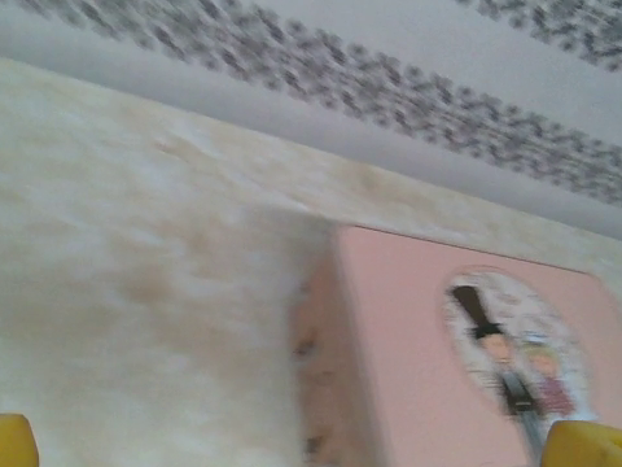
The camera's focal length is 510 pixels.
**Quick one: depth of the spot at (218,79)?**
47.4 cm

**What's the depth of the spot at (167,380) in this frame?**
30.1 cm

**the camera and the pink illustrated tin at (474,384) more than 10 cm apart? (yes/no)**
Yes

